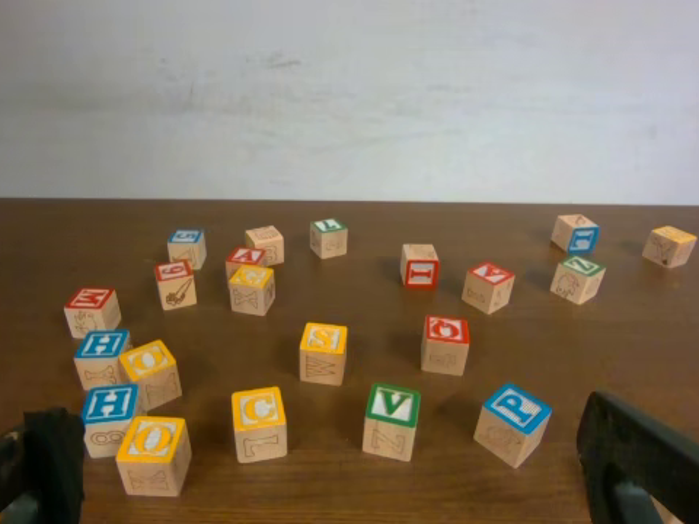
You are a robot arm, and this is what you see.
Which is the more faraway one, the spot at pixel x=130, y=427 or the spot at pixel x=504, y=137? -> The spot at pixel x=504, y=137
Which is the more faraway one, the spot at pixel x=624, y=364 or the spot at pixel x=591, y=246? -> The spot at pixel x=591, y=246
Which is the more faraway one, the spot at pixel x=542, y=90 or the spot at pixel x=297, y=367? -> The spot at pixel x=542, y=90
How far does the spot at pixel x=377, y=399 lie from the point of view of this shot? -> 0.289 m
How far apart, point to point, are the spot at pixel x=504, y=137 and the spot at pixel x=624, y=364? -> 0.324 m
